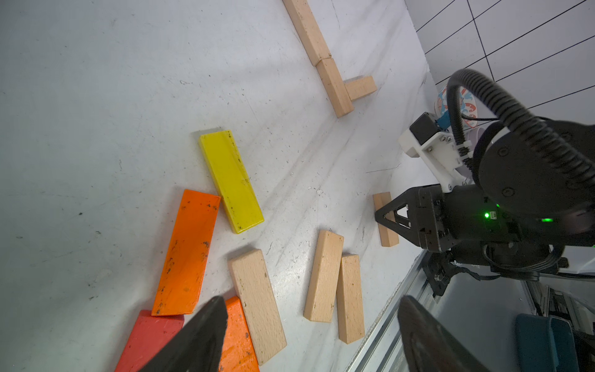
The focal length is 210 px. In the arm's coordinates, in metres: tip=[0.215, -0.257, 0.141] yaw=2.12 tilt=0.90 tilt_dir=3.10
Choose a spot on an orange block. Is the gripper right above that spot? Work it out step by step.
Orange block: at (180, 283)
Spot straight below the gripper: (236, 274)
Error right in the picture ≈ -0.042 m
Error up in the picture ≈ -0.003 m
Picture right, in the arm's axes = (cos(yaw), sin(yaw)) = (cos(2.12), sin(2.12)) = (-0.522, 0.853)
Picture up, in the arm's axes = (-sin(yaw), cos(yaw)) = (-0.853, -0.522)
Move = error right * picture right + error up * picture up = -0.042 * (-0.522, 0.853) + (-0.003) * (-0.853, -0.522) = (0.024, -0.034) m
Goal = tip + move = (0.215, -0.257) + (0.024, -0.034) = (0.239, -0.291) m
Distance to move = sqrt(0.024^2 + (-0.034)^2) = 0.042 m
Lined up (within 0.02 m)? 0.042 >= 0.02, so no
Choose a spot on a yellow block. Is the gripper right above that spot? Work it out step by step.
Yellow block: at (218, 143)
Spot straight below the gripper: (236, 274)
Error right in the picture ≈ -0.025 m
Error up in the picture ≈ 0.107 m
Picture right, in the arm's axes = (cos(yaw), sin(yaw)) = (cos(2.12), sin(2.12)) = (-0.522, 0.853)
Picture up, in the arm's axes = (-sin(yaw), cos(yaw)) = (-0.853, -0.522)
Move = error right * picture right + error up * picture up = -0.025 * (-0.522, 0.853) + 0.107 * (-0.853, -0.522) = (-0.078, -0.077) m
Goal = tip + move = (0.215, -0.257) + (-0.078, -0.077) = (0.137, -0.334) m
Distance to move = sqrt((-0.078)^2 + (-0.077)^2) = 0.110 m
Lined up (within 0.02 m)? 0.110 >= 0.02, so no
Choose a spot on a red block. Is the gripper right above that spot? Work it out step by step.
Red block: at (156, 329)
Spot straight below the gripper: (236, 274)
Error right in the picture ≈ -0.053 m
Error up in the picture ≈ -0.030 m
Picture right, in the arm's axes = (cos(yaw), sin(yaw)) = (cos(2.12), sin(2.12)) = (-0.522, 0.853)
Picture up, in the arm's axes = (-sin(yaw), cos(yaw)) = (-0.853, -0.522)
Move = error right * picture right + error up * picture up = -0.053 * (-0.522, 0.853) + (-0.030) * (-0.853, -0.522) = (0.053, -0.030) m
Goal = tip + move = (0.215, -0.257) + (0.053, -0.030) = (0.268, -0.287) m
Distance to move = sqrt(0.053^2 + (-0.030)^2) = 0.061 m
Lined up (within 0.02 m)? 0.061 >= 0.02, so no
